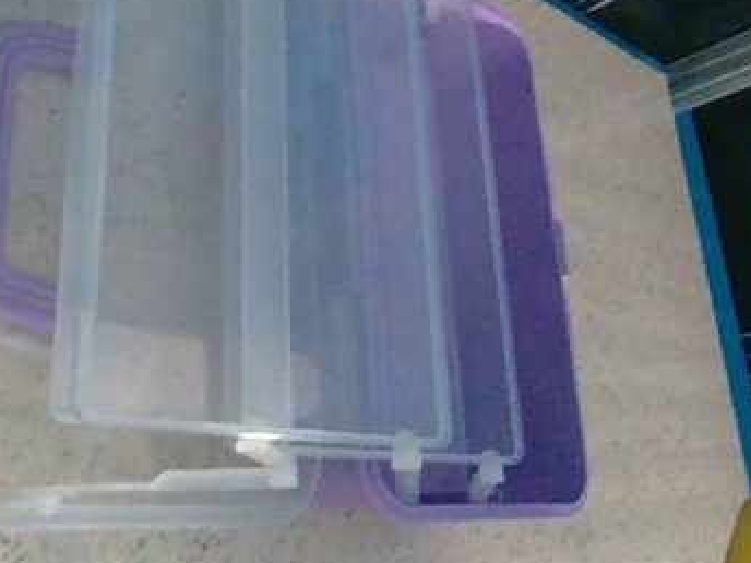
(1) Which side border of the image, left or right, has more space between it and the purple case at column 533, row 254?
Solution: left
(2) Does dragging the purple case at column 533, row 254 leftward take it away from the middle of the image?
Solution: no
